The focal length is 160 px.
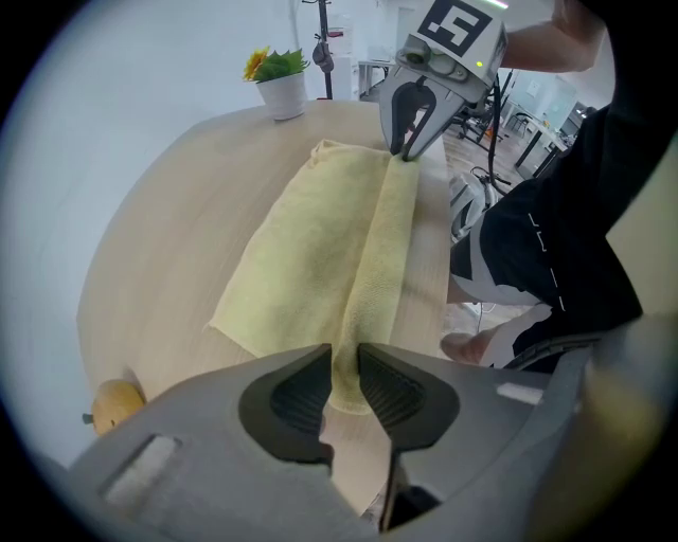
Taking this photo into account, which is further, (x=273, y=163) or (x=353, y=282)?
(x=273, y=163)

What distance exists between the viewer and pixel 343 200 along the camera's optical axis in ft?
0.545

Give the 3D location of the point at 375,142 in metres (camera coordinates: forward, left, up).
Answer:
(0.215, -0.055, 0.200)

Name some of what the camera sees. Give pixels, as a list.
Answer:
- narrow band (384, 254)

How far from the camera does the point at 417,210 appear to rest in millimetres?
158

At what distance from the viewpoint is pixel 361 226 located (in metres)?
0.153

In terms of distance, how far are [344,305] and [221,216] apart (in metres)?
0.188

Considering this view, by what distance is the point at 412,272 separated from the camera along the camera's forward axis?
13.3 cm

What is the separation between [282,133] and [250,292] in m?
0.306

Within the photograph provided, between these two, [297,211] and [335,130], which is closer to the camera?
[297,211]

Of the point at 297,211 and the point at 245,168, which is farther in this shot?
the point at 245,168

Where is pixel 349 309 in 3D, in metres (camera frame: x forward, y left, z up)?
(0.130, -0.007, -0.036)

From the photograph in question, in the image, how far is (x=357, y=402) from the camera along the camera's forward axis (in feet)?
0.349

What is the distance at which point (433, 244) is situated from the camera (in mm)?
142

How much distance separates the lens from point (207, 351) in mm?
114

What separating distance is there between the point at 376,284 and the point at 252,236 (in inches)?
5.32

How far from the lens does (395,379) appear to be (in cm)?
6.5

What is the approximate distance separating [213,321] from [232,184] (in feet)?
0.628
